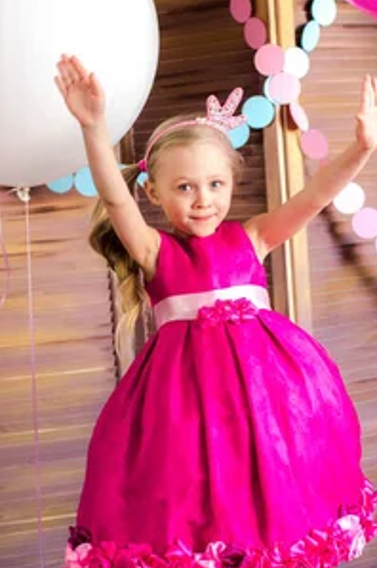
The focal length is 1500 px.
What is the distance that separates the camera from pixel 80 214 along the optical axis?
10.9 ft

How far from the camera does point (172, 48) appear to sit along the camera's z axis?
10.7ft

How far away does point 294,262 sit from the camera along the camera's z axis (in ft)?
10.2

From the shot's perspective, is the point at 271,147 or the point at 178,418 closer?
the point at 178,418

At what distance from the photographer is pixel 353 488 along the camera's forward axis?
2395 millimetres

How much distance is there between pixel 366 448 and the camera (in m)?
3.23

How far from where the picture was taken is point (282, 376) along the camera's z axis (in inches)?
91.8

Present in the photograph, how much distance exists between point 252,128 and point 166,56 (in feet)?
0.93

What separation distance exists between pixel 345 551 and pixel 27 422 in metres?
1.17

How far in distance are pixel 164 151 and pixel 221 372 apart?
1.24ft

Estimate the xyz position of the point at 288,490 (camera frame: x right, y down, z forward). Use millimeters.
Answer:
(151, 312, 2262)

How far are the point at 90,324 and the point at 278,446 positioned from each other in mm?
1143

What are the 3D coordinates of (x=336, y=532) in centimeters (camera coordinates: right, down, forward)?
(23, 38, 231)

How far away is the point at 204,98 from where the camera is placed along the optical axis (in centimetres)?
322

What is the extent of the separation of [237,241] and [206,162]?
15 centimetres

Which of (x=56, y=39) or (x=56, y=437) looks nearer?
(x=56, y=39)

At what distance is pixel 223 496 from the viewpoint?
2.24m

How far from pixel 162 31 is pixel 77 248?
1.68ft

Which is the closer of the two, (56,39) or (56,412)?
(56,39)

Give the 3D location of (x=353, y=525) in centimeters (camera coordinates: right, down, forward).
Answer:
(26, 38, 235)

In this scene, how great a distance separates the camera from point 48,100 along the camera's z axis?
2335mm
